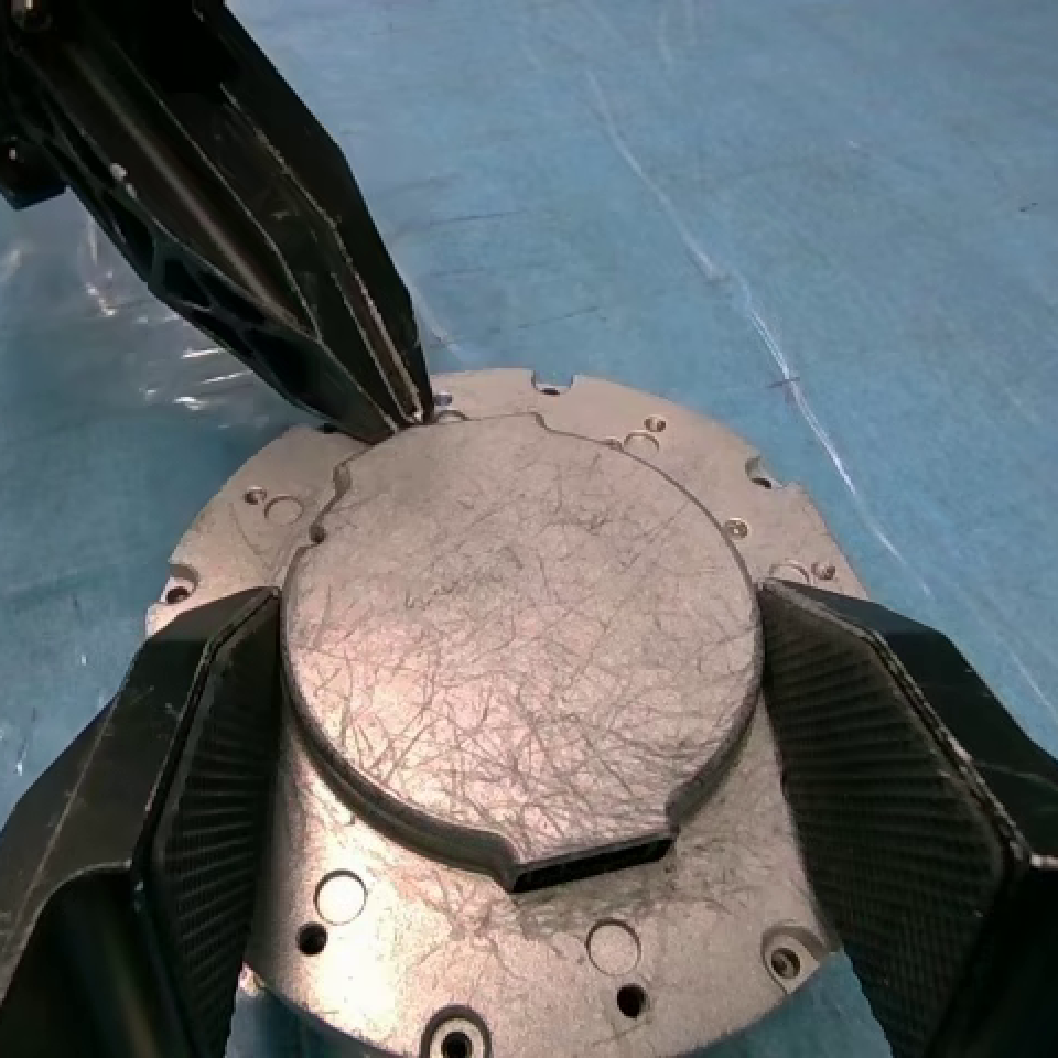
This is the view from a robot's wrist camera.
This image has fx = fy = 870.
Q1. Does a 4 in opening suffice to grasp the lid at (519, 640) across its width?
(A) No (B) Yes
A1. B

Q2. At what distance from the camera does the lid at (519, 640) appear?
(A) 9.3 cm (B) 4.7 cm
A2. A

